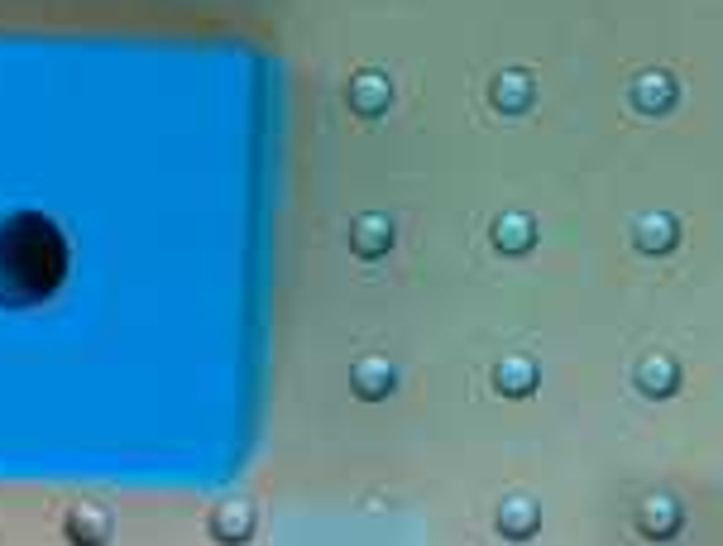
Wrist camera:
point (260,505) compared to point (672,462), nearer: point (672,462)
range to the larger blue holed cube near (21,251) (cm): 25.4
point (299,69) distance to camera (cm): 26.0
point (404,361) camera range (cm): 26.3
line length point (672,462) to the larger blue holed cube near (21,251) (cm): 20.0
